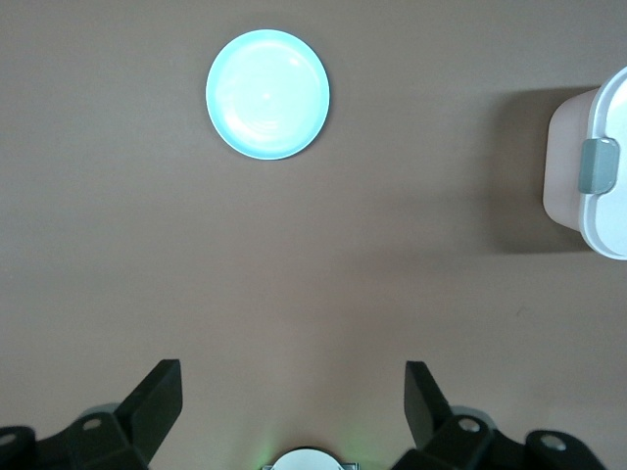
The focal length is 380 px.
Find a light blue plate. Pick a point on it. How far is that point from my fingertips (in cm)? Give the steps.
Where the fingertips would meet: pixel (292, 382), depth ≈ 16.4 cm
Light blue plate: pixel (268, 93), depth ≈ 57.7 cm
Ahead = object depth − fingertip depth = 57.7 − 16.4 = 41.3 cm
Right of the fingertips ≈ -6.2 cm
Down from the fingertips ≈ -28.4 cm
Total distance = √(ahead² + right² + down²) = √(41.3² + (-6.2)² + (-28.4)²) = 50.5 cm
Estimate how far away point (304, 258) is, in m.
0.636
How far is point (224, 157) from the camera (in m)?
0.603
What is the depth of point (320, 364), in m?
0.677
